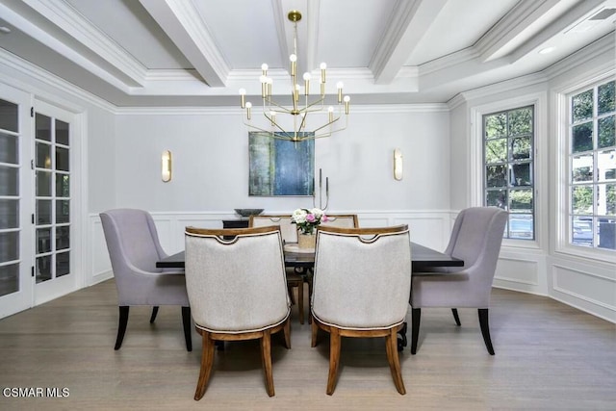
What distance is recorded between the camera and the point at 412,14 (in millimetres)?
2391

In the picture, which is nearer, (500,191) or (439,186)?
(500,191)

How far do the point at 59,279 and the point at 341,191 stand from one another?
12.0ft

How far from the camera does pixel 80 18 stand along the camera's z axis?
2631mm

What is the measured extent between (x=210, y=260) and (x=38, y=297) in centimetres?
296

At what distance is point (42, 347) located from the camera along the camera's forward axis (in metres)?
2.18

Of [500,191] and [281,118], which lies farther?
[281,118]

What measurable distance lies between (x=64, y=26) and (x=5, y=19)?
38 centimetres

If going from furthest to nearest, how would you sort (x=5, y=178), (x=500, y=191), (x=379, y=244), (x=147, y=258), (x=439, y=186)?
(x=439, y=186) > (x=500, y=191) > (x=5, y=178) > (x=147, y=258) > (x=379, y=244)

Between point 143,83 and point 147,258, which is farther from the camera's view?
point 143,83

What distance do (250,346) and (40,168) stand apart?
10.1 ft

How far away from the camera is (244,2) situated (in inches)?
97.7

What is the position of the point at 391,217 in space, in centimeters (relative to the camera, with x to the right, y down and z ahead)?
(123, 17, 437)

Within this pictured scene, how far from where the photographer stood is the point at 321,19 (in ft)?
8.96

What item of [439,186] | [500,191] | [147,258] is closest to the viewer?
[147,258]

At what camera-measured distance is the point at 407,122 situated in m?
4.37

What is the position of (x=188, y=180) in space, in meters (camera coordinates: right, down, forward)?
(-1.78, -0.37, 4.41)

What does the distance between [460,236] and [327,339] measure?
135cm

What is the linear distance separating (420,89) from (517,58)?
105 centimetres

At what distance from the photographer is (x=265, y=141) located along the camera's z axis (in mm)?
4309

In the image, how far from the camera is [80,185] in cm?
371

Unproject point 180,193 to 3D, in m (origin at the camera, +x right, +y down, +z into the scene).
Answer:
(-1.90, -0.17, 4.42)

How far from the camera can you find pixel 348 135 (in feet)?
14.4
